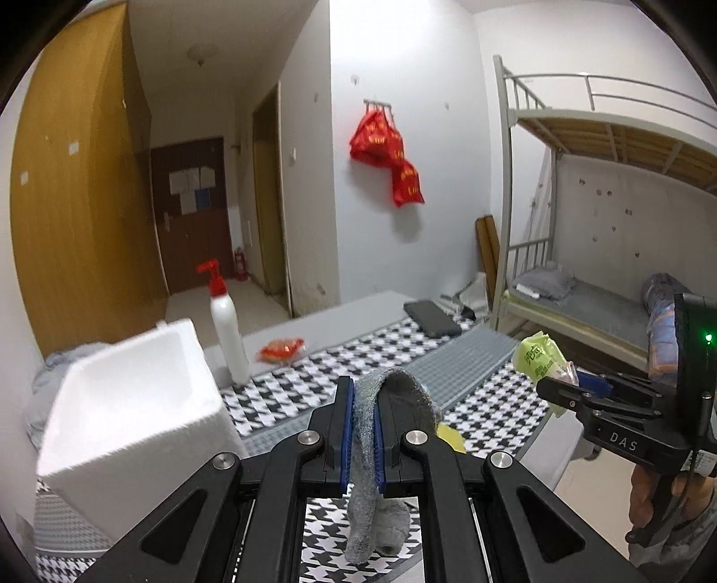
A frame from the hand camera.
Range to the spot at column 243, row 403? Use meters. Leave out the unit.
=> 0.375
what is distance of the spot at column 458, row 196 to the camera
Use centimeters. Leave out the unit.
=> 190.8
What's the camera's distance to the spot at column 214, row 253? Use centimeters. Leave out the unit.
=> 339.3
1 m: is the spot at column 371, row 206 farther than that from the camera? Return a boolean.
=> true
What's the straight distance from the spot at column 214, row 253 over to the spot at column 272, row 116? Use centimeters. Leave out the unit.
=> 213.2
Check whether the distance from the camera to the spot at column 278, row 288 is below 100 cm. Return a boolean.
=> false
